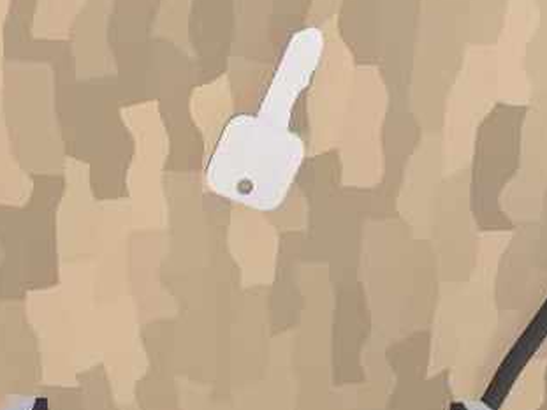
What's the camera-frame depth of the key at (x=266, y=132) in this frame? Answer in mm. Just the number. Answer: 176
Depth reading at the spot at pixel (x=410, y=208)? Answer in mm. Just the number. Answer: 191
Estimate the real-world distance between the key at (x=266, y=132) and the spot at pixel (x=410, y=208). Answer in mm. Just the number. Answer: 43
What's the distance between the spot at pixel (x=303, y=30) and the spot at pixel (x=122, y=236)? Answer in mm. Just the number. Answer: 65
